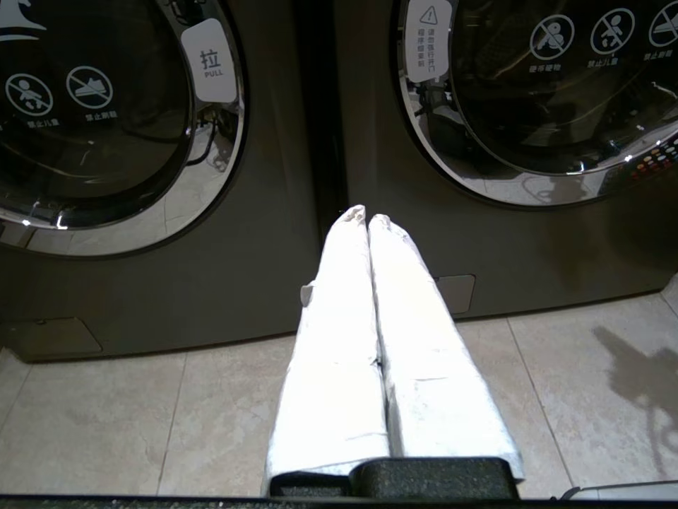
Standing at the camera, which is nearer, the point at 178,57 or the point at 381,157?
the point at 178,57

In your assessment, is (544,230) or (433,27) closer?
(433,27)

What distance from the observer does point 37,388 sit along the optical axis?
0.929m

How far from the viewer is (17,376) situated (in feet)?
3.131

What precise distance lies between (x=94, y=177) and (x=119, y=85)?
156 mm

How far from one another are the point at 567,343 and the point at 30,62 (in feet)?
3.178

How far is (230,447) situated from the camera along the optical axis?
80.2 centimetres

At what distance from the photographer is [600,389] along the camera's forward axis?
0.815 metres

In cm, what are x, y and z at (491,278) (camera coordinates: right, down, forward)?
(28.2, 4.4, 85.7)

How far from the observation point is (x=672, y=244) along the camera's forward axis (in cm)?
85.7

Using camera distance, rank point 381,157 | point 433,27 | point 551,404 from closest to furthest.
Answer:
point 433,27, point 381,157, point 551,404

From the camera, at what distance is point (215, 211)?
715 millimetres

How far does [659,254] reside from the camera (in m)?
0.869

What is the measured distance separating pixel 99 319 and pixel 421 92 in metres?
0.703

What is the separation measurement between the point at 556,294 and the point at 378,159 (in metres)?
0.485

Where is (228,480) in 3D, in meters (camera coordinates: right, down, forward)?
(-0.185, 0.378, 0.761)

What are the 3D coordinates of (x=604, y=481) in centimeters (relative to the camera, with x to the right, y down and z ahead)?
(41.7, 35.7, 72.5)

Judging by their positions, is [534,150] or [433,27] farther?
[534,150]

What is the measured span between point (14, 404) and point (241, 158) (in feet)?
2.392

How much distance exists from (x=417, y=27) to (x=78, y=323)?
78.3 centimetres

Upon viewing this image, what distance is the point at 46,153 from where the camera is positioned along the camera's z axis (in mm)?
630

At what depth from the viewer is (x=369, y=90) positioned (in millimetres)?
608

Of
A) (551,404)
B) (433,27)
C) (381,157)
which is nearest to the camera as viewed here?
(433,27)
